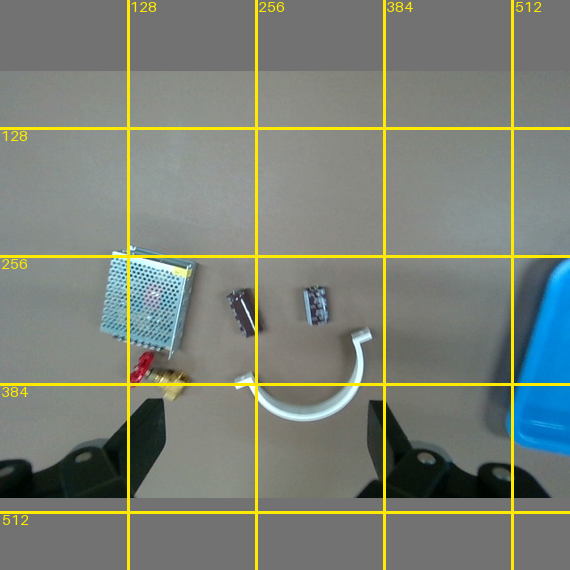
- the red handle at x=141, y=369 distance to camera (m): 0.463
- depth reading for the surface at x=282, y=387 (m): 0.496
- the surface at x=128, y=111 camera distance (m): 0.442
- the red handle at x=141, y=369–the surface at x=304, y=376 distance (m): 0.223
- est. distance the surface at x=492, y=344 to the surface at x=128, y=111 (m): 0.577
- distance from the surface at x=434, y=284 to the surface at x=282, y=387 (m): 0.254
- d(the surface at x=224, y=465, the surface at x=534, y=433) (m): 0.443
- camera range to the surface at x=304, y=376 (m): 0.492
